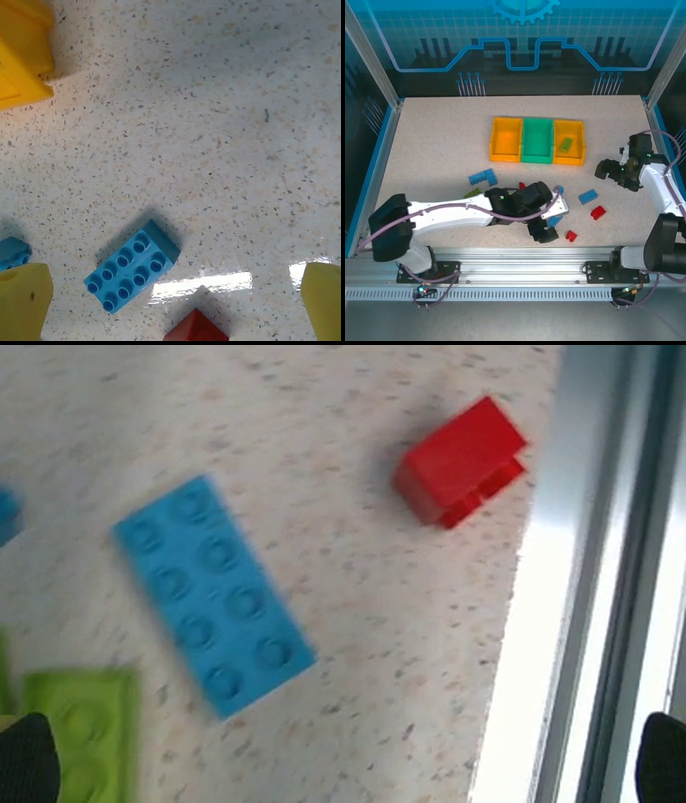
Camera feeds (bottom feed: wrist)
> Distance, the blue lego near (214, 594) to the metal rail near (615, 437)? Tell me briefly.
Approximately 14.0cm.
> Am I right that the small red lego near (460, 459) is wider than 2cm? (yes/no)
yes
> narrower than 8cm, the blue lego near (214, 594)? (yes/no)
yes
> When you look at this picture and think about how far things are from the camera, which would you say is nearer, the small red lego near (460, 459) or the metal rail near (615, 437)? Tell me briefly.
The small red lego is nearer.
